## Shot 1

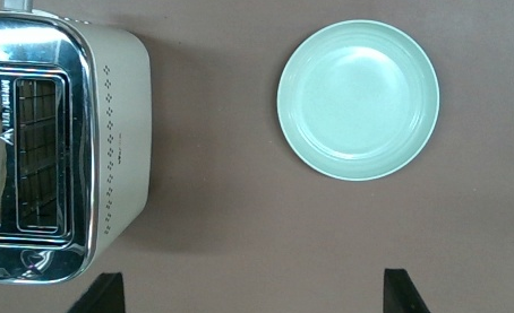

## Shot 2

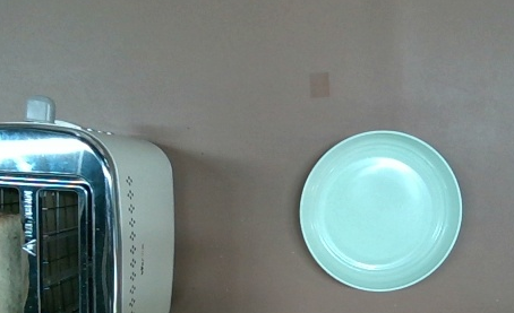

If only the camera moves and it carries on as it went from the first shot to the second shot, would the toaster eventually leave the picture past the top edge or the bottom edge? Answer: the bottom edge
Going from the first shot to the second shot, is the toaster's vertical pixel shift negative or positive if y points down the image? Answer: positive
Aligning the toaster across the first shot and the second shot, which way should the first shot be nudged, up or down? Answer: down
